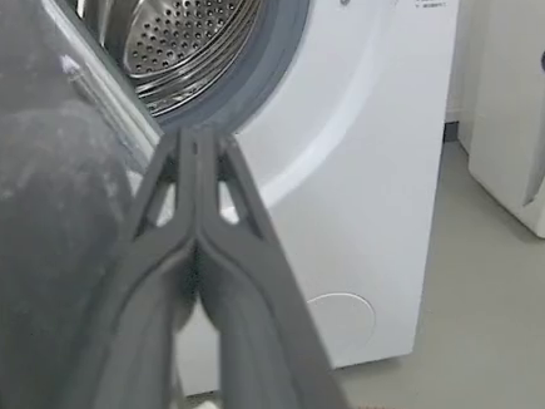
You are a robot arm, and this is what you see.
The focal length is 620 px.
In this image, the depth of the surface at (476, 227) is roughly 1033 millimeters.
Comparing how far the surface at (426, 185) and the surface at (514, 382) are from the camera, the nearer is the surface at (426, 185).
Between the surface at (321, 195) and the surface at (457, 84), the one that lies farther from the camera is the surface at (457, 84).
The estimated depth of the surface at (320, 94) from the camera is 569 millimeters.
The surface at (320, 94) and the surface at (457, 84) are 685 millimeters apart.
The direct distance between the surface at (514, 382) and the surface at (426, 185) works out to 293 millimeters.
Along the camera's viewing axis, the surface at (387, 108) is 575 millimeters out.
